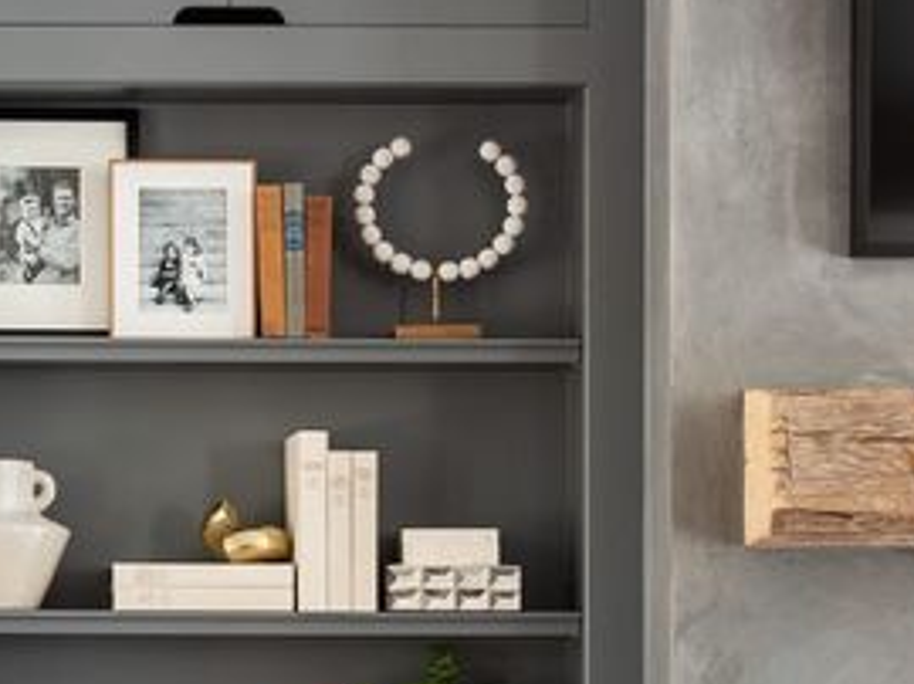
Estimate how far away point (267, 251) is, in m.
5.023
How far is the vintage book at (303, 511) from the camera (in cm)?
498.8
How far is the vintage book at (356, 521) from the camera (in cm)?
498.8
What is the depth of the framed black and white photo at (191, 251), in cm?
501.2
